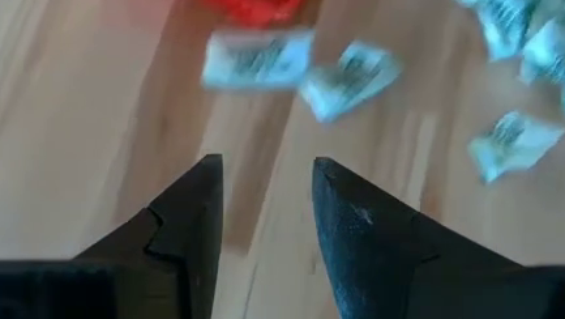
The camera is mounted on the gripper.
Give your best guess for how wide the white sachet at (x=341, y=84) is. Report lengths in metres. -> roughly 0.028 m
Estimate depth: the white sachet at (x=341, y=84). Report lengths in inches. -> roughly 9.9 in
